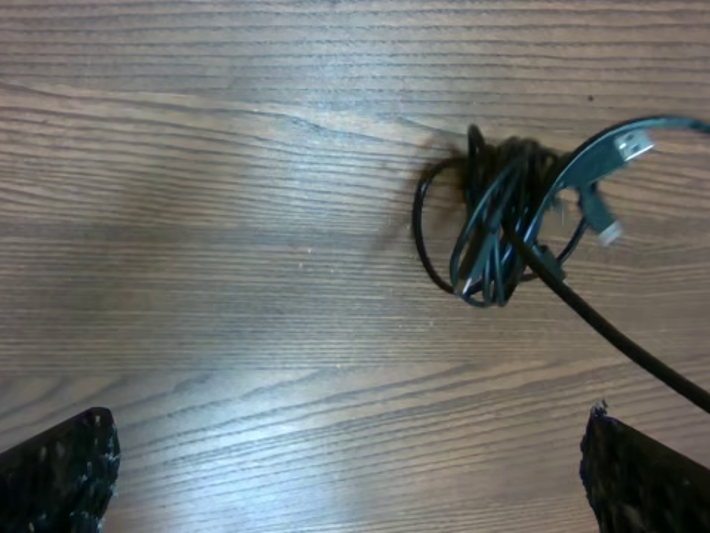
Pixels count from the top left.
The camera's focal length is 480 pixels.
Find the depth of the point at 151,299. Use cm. approx. 28.3 cm
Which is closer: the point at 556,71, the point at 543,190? the point at 543,190
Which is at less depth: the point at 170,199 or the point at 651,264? the point at 170,199
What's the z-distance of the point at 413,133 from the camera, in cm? approx. 29.7 cm
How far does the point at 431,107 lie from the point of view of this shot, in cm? approx. 29.6 cm
